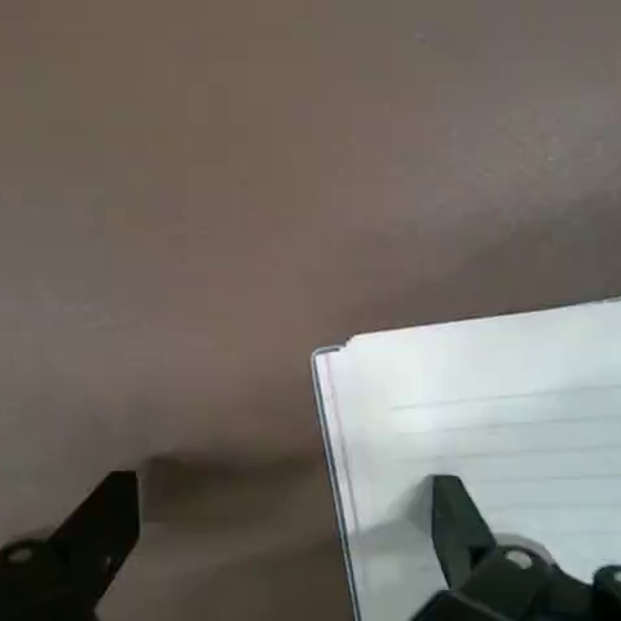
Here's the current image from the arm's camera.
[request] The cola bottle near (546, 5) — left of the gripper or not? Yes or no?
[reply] not in view
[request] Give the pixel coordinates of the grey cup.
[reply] no grey cup in this image
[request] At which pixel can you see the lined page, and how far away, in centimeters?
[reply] (545, 414), 14.1 cm
